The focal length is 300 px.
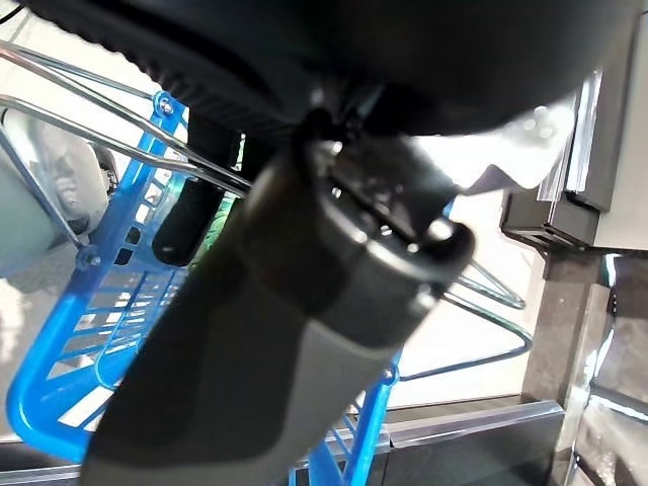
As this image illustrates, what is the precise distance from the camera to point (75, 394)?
0.789 feet

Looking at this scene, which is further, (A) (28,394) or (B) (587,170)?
(B) (587,170)

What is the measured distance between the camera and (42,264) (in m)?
0.453

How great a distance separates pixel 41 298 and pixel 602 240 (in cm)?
149.2

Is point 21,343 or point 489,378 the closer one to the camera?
point 21,343

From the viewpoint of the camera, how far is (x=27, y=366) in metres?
0.196

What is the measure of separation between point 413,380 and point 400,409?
91 mm

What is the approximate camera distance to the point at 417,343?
0.891 meters

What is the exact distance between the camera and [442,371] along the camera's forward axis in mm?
937

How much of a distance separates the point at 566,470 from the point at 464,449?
29.25 inches

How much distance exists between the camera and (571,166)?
2.900 ft

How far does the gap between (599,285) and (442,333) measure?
2.257 feet

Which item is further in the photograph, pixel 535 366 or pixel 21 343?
pixel 535 366

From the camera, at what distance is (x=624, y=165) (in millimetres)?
1014

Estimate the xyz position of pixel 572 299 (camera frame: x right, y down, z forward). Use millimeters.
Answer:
(922, 138, 1149)

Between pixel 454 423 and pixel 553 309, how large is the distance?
717mm

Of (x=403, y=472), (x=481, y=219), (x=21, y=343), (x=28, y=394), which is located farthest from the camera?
(x=481, y=219)

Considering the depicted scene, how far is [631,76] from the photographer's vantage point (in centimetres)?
102.1

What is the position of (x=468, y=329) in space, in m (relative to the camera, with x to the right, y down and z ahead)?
(0.464, 0.222, 1.008)

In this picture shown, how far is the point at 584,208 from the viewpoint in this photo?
0.980m

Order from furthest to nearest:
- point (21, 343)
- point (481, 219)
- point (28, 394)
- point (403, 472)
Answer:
point (481, 219), point (403, 472), point (21, 343), point (28, 394)

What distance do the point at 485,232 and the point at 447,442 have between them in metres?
0.632

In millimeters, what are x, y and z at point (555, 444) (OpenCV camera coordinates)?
(819, 654, 1093)
